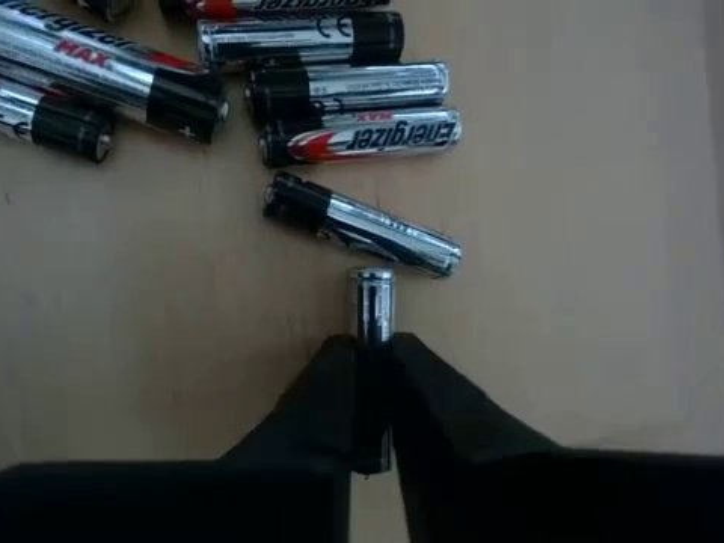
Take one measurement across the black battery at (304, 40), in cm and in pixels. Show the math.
Actual size ~ 3.8 cm
Opposite edges: (200, 46), (403, 36)
Size in pixels = sqrt((403 - 200)**2 + (46 - 36)**2) = 203 px
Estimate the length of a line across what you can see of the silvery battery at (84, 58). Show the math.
Actual size ~ 1.1 cm
Opposite edges: (72, 93), (95, 29)
Size in pixels = sqrt((95 - 72)**2 + (93 - 29)**2) = 68 px
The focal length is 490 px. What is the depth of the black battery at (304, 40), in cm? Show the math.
Distance = focal length * actual size / size in pixels = 490 * 3.8 / 203 = 9.2 cm
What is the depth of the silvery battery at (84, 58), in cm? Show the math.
Distance = focal length * actual size / size in pixels = 490 * 1.1 / 68 = 7.9 cm
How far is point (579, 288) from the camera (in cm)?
10.6
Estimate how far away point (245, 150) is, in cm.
9.1
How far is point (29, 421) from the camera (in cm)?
8.5
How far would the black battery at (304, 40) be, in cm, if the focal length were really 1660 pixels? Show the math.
Distance = focal length * actual size / size in pixels = 1660 * 3.8 / 203 = 31.1 cm
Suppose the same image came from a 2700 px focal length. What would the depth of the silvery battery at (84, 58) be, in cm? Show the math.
Distance = focal length * actual size / size in pixels = 2700 * 1.1 / 68 = 43.7 cm
